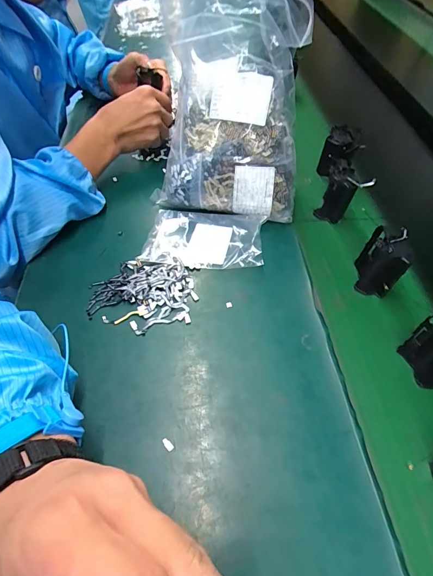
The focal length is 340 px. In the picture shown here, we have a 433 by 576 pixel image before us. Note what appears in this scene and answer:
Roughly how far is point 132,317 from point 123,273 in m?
0.062

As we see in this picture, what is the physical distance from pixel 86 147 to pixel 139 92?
0.341 feet

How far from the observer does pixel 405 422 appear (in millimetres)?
322

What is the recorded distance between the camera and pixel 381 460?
11.72 inches

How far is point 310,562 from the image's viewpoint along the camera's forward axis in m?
0.258

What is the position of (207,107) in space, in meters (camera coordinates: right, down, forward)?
(-0.011, -0.209, 0.391)

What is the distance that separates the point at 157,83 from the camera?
0.503m

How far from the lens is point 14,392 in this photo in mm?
239

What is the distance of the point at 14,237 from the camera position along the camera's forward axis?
1.295 ft

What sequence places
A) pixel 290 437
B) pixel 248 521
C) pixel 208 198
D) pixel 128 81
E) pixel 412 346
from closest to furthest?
pixel 248 521, pixel 290 437, pixel 412 346, pixel 208 198, pixel 128 81

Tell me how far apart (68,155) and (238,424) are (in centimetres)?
37.6

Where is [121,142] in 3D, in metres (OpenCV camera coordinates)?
(-0.134, -0.206, 0.478)

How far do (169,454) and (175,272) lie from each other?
0.192 meters

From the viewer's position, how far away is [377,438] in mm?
308

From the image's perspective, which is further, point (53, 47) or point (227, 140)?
point (53, 47)

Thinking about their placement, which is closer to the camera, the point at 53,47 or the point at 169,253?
the point at 169,253

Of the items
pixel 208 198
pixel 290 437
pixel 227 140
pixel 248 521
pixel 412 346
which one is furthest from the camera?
pixel 208 198

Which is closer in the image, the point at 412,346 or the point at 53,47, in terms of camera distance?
the point at 412,346

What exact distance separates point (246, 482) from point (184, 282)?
0.210 meters

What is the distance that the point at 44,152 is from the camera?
1.374ft

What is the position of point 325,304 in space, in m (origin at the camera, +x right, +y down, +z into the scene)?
(0.121, 0.018, 0.383)

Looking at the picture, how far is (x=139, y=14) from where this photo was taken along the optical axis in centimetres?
84.9

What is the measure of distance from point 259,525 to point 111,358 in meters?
0.196
